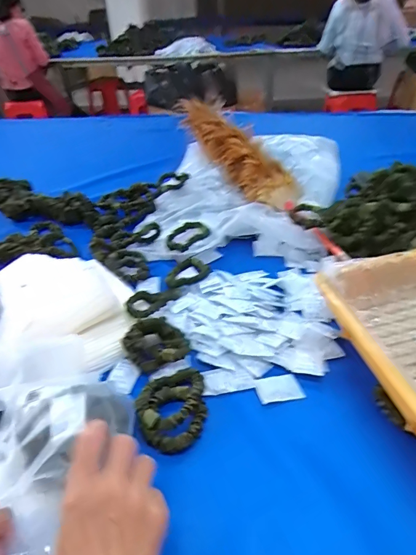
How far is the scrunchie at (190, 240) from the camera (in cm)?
66.4
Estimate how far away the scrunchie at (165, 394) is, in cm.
40.8
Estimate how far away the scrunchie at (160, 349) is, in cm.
46.1
